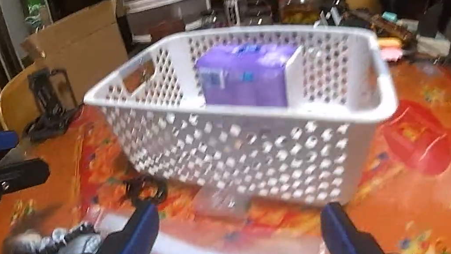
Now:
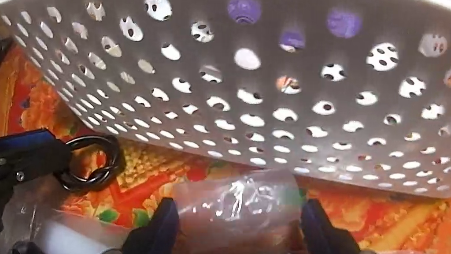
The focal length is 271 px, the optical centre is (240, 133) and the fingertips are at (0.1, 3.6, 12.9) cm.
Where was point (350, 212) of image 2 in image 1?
[274, 214]
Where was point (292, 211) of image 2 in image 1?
[242, 213]
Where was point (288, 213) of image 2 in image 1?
[240, 214]
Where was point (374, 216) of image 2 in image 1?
[289, 217]
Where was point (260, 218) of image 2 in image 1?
[223, 214]
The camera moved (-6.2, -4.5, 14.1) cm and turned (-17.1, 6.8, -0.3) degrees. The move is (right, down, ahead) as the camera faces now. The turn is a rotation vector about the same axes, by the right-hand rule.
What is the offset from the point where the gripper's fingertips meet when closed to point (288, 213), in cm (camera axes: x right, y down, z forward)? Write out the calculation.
Same point in image 1: (240, 214)
Lens distortion: small
Without the rotation = (240, 214) rotated by (17.1, -6.8, 0.3) degrees = (208, 131)
Shift in y = 131 − 213 = -82 px
Pixels from centre = 131 − 133 = -2 px
Depth = (focal length × move down − pixels from centre × move ahead) ÷ shift = (271 × (-4.5) − (-2) × 14.1) ÷ (-82) = (-1219.5 − (-28.2)) ÷ (-82) = -1191.3 ÷ (-82) = 14.5 cm
Right of the camera ≈ 2.7 cm
Down from the camera ≈ 4.5 cm
Offset = (right, down, depth) − fingertips = (2.7, 4.5, 14.5) − (0.1, 3.6, 12.9) = (2.6, 0.9, 1.6) cm
If I closed now, would that point be between the fingertips? maybe
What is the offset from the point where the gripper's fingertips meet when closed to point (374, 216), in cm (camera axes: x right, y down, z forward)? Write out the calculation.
Same point in image 1: (289, 217)
Lens distortion: too large to triangulate
Depth ≈ 13.9 cm
Right of the camera ≈ 7.8 cm
Down from the camera ≈ 4.8 cm
Offset = (right, down, depth) − fingertips = (7.8, 4.8, 13.9) − (0.1, 3.6, 12.9) = (7.7, 1.2, 1.0) cm
If I closed now, would that point be between the fingertips? no
